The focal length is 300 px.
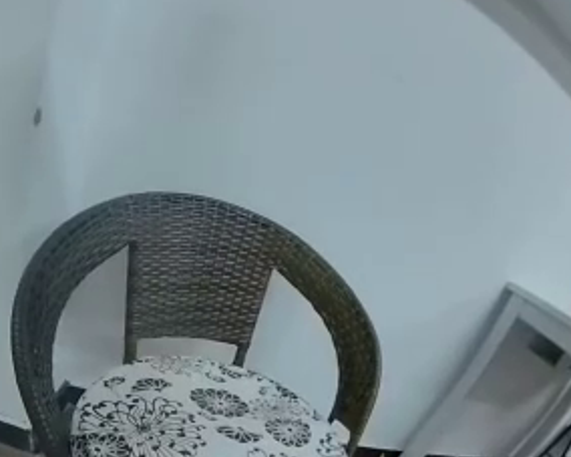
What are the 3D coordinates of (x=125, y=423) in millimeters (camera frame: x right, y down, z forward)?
(-190, 232, 280)

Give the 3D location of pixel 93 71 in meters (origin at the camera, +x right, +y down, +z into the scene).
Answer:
(-0.333, -0.316, 0.493)

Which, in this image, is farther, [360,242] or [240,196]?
[360,242]

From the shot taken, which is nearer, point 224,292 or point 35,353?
point 35,353

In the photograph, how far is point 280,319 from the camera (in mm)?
638

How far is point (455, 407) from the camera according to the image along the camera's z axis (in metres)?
0.805

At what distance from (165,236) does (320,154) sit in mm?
351

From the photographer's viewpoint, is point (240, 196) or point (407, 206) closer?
point (240, 196)

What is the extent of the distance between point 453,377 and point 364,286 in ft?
1.551

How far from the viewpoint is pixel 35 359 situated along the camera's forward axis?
0.700ft

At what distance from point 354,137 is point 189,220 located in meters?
0.375

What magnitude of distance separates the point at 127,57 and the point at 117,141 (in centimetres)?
16.9

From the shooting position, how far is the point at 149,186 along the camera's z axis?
583 millimetres

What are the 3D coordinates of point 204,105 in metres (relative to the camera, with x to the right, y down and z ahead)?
(-0.147, -0.243, 0.583)

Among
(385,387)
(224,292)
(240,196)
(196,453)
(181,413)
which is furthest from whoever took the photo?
(385,387)

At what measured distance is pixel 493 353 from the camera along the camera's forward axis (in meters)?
0.780

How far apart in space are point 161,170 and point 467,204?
69.7 cm

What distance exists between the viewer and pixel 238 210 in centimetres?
57.9

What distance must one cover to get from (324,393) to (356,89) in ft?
2.281

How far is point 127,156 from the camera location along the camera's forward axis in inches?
22.19

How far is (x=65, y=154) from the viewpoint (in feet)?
1.531

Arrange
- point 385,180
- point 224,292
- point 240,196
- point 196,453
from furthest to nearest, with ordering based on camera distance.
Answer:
point 385,180 → point 240,196 → point 224,292 → point 196,453

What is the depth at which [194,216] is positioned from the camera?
20.77 inches
